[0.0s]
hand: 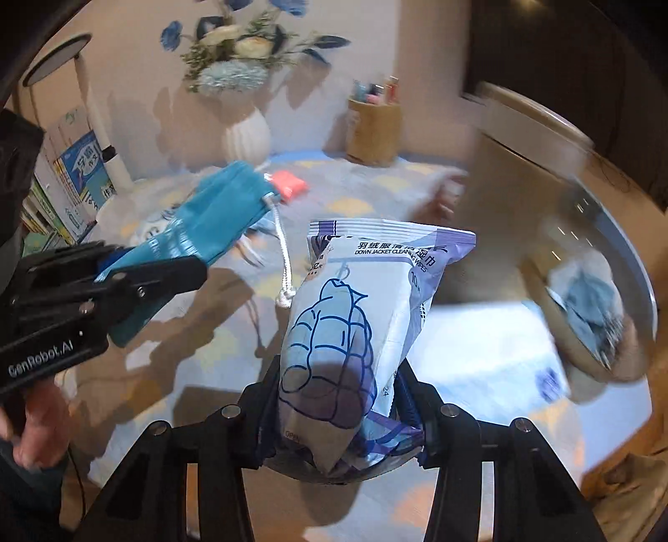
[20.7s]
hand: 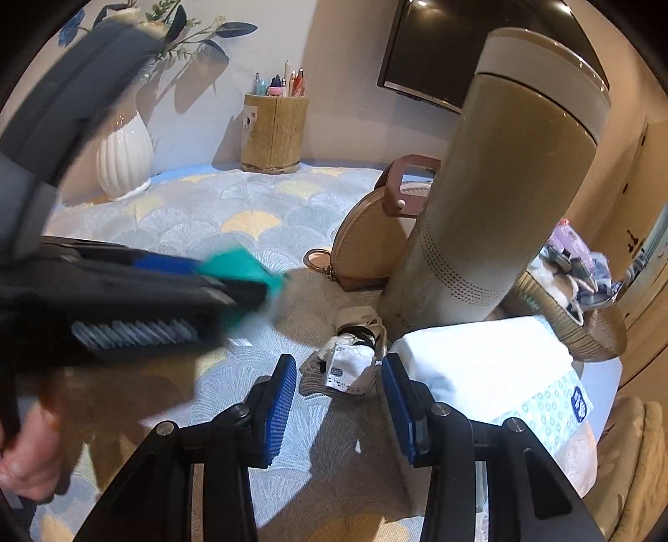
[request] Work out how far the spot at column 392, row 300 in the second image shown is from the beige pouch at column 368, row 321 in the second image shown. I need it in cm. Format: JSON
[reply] {"estimate_cm": 2.3}
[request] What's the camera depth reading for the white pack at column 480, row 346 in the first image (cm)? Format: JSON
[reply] {"estimate_cm": 15.2}
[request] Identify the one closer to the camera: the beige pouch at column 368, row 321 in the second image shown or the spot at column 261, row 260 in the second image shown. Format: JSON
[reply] {"estimate": "beige pouch at column 368, row 321 in the second image shown"}
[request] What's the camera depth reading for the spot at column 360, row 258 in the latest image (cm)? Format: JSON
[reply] {"estimate_cm": 17.8}
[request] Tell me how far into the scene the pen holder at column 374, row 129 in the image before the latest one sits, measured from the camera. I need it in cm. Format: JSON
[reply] {"estimate_cm": 34.1}
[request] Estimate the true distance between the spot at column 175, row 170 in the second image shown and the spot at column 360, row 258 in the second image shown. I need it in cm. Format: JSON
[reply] {"estimate_cm": 35.4}
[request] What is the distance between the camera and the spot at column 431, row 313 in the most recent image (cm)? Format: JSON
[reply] {"estimate_cm": 13.2}
